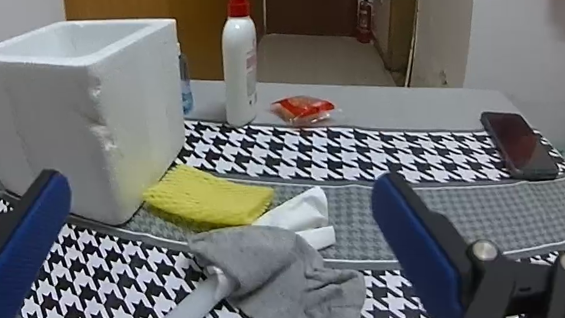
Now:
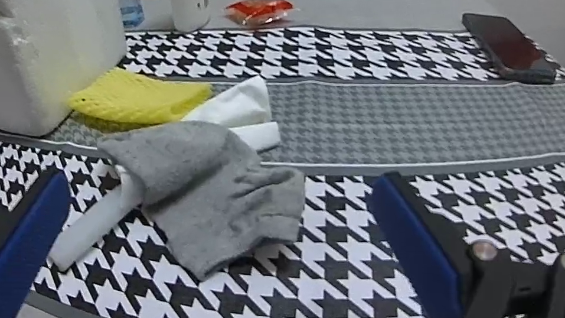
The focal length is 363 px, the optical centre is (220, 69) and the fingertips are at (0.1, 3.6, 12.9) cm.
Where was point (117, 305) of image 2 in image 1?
out of view
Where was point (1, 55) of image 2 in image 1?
[91, 157]
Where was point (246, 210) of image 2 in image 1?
[320, 302]
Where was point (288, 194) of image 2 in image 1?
[355, 291]
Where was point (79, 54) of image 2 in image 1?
[153, 152]
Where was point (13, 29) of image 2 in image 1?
[105, 136]
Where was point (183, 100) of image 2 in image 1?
[255, 205]
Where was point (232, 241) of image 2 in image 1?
out of view
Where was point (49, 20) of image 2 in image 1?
[133, 125]
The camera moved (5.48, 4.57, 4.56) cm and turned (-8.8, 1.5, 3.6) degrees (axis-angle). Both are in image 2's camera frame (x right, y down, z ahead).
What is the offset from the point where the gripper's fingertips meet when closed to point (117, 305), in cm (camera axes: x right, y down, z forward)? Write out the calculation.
Match in image 1: out of view, so can't triangulate
Depth by eye ≈ 14.4 cm
Right of the camera ≈ -5.0 cm
Down from the camera ≈ 11.5 cm
Offset = (right, down, depth) − fingertips = (-5.0, 11.5, 14.4) − (0.1, 3.6, 12.9) = (-5.1, 7.9, 1.5) cm
Between the fingers? no
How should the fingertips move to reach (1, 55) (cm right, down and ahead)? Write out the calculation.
Match in image 1: (91, 157)
Lens distortion: too large to triangulate
Depth by eye ≈ 23.7 cm
Right of the camera ≈ -16.5 cm
Down from the camera ≈ -1.0 cm
Offset = (right, down, depth) − fingertips = (-16.5, -1.0, 23.7) − (0.1, 3.6, 12.9) = (-16.6, -4.6, 10.8) cm
Between the fingers? no
